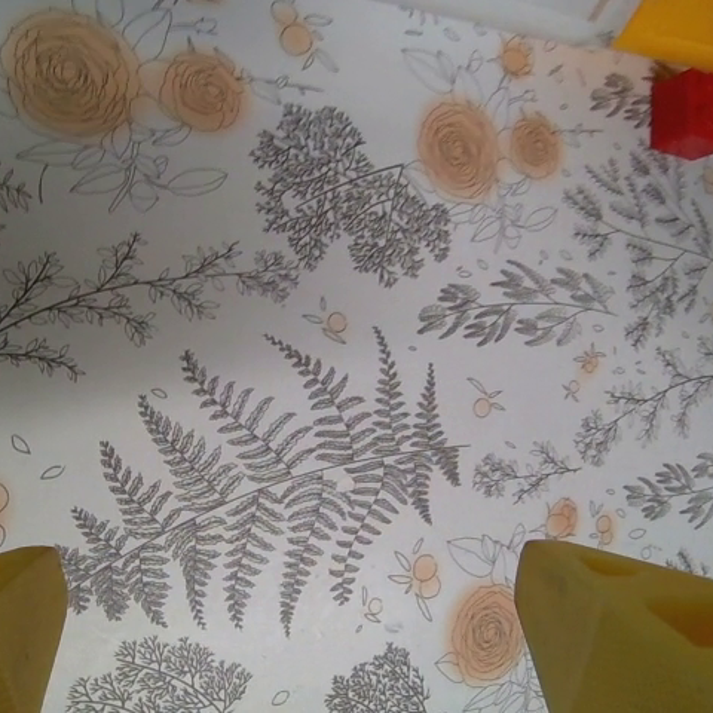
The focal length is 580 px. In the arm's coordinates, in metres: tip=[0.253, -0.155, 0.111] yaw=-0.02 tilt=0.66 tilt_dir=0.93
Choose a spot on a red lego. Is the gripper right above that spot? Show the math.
Red lego: pixel (695, 125)
Spot straight below the gripper: (163, 487)
Gap right in the picture ≈ 0.238 m
Gap up in the picture ≈ 0.150 m
Picture right, in the arm's axes = (cos(yaw), sin(yaw)) = (cos(-0.02), sin(-0.02)) = (1.000, -0.020)
Picture up, in the arm's axes = (-sin(yaw), cos(yaw)) = (0.020, 1.000)
Move = gap right * picture right + gap up * picture up = 0.238 * (1.000, -0.020) + 0.150 * (0.020, 1.000) = (0.241, 0.145) m
Target = tip + move = (0.253, -0.155) + (0.241, 0.145) = (0.494, -0.010) m
Distance to move = sqrt(0.241^2 + 0.145^2) = 0.281 m
Lined up (within 0.02 m)? 0.281 >= 0.02, so no
